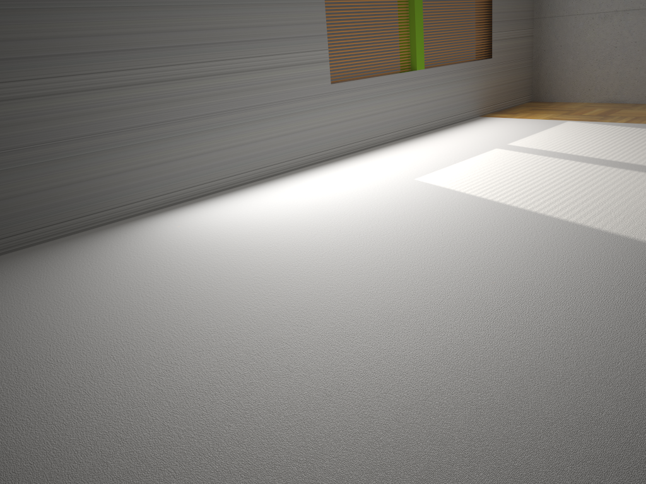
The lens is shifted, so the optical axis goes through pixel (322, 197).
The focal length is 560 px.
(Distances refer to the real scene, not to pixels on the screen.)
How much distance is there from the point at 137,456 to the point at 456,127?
523cm

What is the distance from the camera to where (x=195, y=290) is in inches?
100

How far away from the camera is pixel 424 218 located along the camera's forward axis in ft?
10.6

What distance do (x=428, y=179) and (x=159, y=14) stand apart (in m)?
2.18

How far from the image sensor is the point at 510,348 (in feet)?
6.16

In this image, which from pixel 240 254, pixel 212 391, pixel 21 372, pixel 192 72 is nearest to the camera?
pixel 212 391

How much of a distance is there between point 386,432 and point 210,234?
1984 millimetres

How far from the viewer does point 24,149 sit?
3233 mm

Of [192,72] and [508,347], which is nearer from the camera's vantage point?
[508,347]

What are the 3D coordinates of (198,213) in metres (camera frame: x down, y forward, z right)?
(0.11, 3.73, -0.83)

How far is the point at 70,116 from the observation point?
11.1 feet

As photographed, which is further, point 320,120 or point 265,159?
point 320,120

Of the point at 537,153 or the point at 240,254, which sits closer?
the point at 240,254

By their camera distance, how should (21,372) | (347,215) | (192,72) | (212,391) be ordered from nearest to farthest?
(212,391) < (21,372) < (347,215) < (192,72)

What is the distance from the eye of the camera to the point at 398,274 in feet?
8.29

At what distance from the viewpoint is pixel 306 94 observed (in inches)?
186

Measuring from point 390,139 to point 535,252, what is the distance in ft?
10.1

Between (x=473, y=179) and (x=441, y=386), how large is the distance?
2.50 m

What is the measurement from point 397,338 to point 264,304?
24.4 inches

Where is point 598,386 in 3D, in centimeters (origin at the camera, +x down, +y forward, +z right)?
(56, 165, 81)

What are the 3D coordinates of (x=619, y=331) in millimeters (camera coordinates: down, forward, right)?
(464, 1924, 1022)

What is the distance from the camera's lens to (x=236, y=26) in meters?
4.13

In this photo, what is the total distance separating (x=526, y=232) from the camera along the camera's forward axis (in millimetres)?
2907
